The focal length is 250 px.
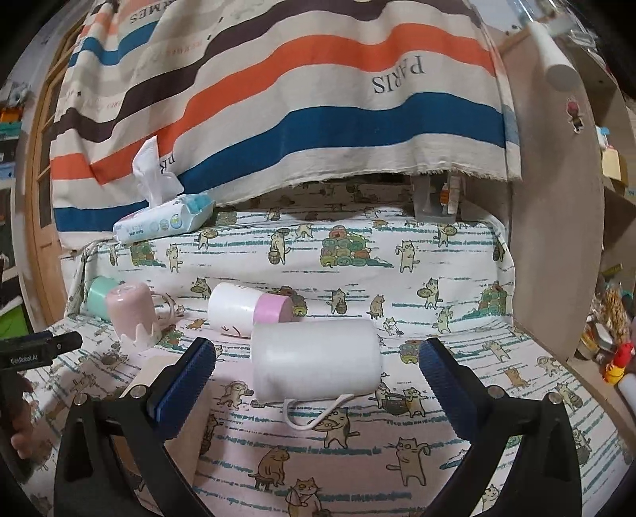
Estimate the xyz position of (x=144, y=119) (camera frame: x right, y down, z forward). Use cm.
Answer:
(-36.9, -31.5, 34.7)

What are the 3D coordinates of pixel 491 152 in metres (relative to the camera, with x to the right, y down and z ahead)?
(0.257, -0.173, 0.265)

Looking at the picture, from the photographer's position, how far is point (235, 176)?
16.44 inches

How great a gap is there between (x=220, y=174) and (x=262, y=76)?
0.20m

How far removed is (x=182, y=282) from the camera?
39.2 centimetres

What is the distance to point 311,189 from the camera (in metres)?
0.51

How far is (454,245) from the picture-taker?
0.36m

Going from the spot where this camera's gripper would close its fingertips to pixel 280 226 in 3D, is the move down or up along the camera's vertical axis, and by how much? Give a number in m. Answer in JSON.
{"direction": "up", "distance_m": 0.102}

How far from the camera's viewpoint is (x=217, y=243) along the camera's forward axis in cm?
37.8

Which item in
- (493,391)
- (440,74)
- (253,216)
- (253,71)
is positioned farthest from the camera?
(253,216)

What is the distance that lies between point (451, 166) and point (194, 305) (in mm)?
476

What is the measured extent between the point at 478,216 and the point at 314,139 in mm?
317

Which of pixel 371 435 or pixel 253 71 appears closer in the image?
pixel 371 435

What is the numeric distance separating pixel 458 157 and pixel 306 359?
0.31 m

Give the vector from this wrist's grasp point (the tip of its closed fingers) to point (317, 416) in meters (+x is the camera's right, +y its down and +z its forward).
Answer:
(-0.002, 0.102, 0.071)

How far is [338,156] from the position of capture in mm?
325

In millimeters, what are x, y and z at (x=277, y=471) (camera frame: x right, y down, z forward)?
(-32, 157, 139)

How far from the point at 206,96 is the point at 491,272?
63.0cm

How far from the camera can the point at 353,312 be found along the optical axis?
40.6 cm

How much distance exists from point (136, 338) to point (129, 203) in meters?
0.36

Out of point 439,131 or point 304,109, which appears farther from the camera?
point 304,109

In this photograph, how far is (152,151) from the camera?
341 millimetres

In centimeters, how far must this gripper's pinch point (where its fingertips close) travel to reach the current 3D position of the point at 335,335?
8.3

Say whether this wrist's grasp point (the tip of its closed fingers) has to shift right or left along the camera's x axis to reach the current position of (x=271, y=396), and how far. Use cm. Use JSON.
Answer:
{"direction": "left", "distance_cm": 4.3}

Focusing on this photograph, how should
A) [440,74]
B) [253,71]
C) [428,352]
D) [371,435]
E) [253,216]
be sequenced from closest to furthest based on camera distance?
[428,352], [371,435], [440,74], [253,71], [253,216]

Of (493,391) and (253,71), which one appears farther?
(253,71)

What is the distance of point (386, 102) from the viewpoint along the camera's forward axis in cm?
32.6
